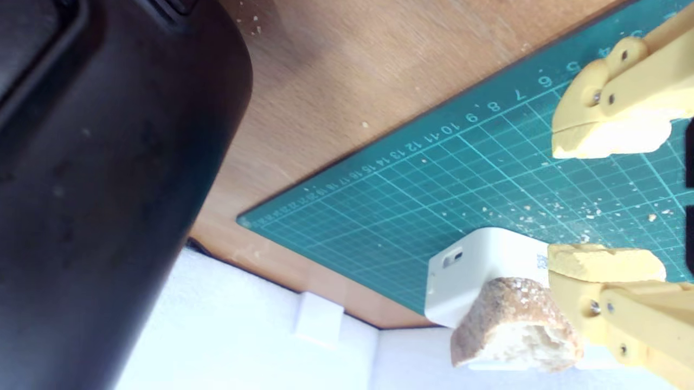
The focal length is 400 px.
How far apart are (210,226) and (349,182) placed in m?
0.22

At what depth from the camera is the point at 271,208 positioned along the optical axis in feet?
1.31

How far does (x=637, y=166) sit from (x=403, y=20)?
17.2 centimetres

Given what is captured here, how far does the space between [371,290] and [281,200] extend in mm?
226

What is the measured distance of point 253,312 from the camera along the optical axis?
1.823ft

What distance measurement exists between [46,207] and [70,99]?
32 millimetres

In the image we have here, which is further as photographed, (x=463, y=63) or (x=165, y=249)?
(x=463, y=63)

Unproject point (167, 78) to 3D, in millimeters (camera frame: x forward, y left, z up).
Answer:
(150, 61, 45)

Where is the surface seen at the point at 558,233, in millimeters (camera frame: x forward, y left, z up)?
(329, -180, -25)

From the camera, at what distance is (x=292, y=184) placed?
35.6 centimetres

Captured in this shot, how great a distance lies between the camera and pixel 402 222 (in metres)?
0.37

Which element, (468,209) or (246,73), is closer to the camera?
(246,73)

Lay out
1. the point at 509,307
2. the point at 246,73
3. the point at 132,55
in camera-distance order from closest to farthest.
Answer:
the point at 132,55, the point at 246,73, the point at 509,307

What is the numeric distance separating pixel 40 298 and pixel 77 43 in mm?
74

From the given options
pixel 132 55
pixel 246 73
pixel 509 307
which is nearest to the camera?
pixel 132 55

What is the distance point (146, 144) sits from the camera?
0.14 metres

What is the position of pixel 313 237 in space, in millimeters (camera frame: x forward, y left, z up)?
(436, 23, -39)

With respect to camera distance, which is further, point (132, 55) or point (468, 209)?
point (468, 209)

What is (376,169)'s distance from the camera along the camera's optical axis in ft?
1.01

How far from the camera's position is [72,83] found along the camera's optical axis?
0.12 m

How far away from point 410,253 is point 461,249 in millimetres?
67

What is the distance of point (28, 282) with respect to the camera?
10.7 cm

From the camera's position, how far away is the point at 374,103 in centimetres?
25.3
